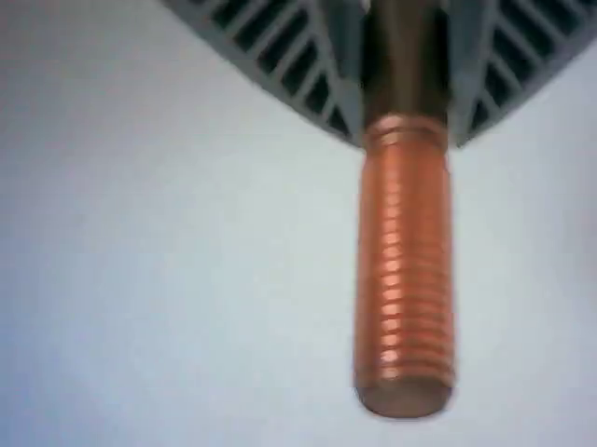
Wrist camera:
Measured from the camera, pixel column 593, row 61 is 6.8 inches away.
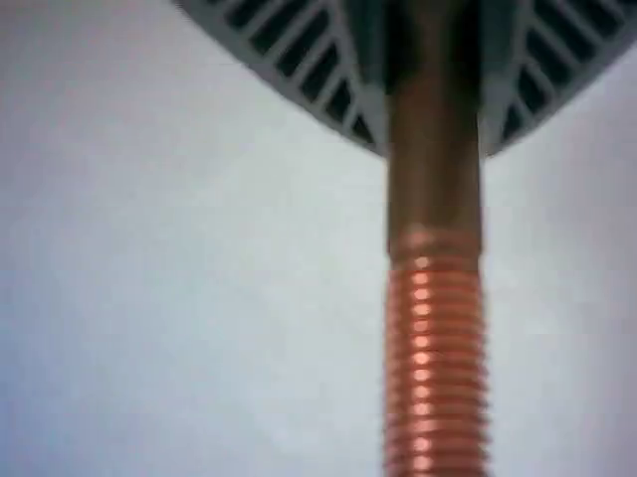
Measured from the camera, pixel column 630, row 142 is 6.5 inches away.
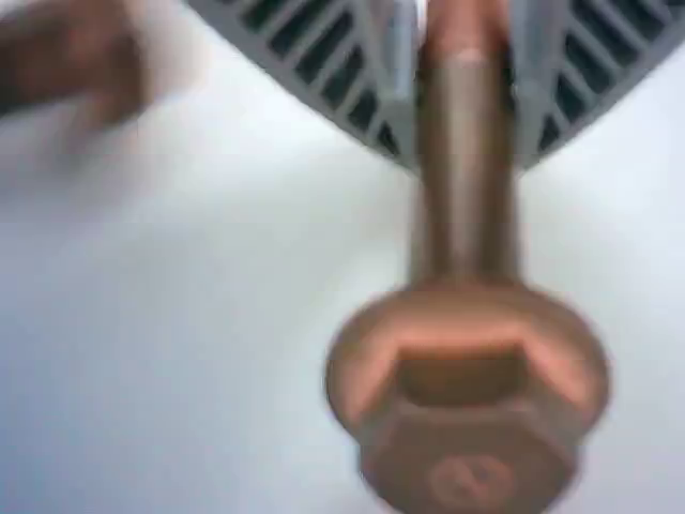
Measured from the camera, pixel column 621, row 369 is 5.5 inches away.
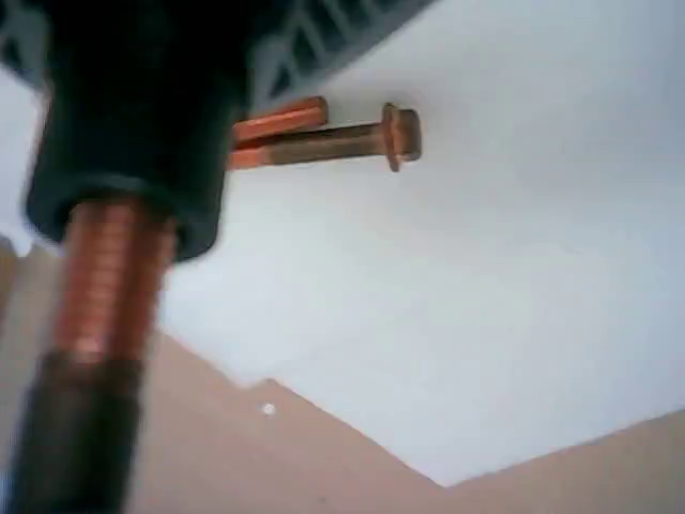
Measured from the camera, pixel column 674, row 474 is 9.5 inches away.
